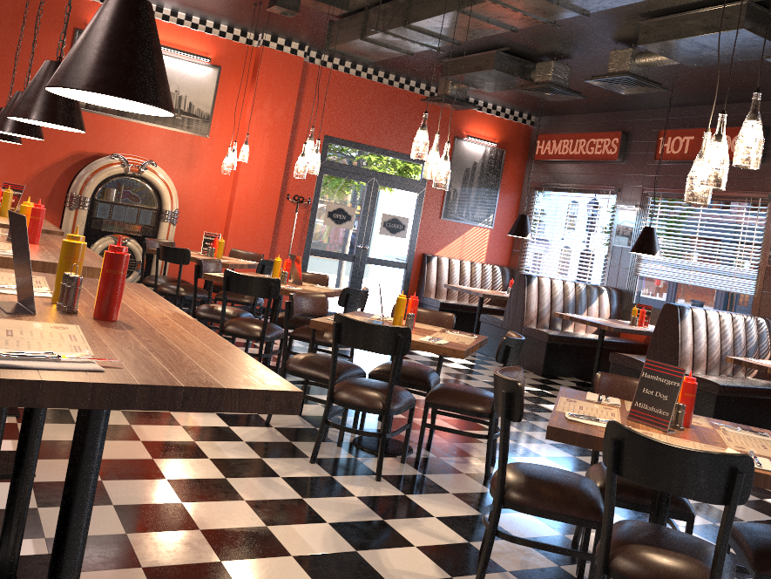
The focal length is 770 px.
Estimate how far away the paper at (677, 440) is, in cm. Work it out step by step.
Opposite edges: (632, 427), (721, 452)
True size: about 34.7 cm
Apparent size = sqrt((721 - 632)^2 + (452 - 427)^2) = 92 px
Depth = focal length * true size / apparent size = 770 * 34.7 / 92 = 290.4 cm
